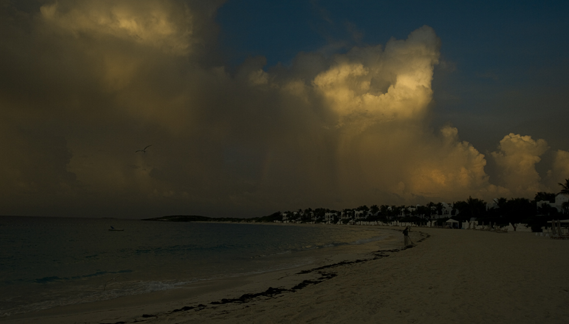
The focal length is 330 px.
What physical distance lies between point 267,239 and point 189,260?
112ft

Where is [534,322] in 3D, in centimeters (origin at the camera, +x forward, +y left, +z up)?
(753, -533, -343)

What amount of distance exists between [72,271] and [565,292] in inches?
927

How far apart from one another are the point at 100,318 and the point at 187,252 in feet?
78.1

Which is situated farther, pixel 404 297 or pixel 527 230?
pixel 527 230

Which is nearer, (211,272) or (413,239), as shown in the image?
(211,272)

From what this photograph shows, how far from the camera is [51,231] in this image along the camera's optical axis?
238 ft

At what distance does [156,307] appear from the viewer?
35.3ft

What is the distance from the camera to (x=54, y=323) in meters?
9.14

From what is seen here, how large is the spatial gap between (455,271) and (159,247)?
32.8 m

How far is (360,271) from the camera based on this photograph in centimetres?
1683

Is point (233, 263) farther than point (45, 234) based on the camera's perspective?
No

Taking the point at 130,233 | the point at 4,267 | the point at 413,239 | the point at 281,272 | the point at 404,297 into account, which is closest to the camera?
the point at 404,297

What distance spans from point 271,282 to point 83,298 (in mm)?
7525

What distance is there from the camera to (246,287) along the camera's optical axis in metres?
14.0

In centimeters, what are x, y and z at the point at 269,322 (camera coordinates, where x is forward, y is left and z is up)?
(820, 38, -388)

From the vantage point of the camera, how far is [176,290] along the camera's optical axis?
45.3ft

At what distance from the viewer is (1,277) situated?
18048mm

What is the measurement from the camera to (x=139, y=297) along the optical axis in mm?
12573

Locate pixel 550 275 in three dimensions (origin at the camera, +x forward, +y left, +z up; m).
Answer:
(13.15, -9.94, -4.24)

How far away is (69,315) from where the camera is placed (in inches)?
397

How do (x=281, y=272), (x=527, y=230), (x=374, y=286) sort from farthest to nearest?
(x=527, y=230)
(x=281, y=272)
(x=374, y=286)

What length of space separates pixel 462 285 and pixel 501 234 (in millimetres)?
47614
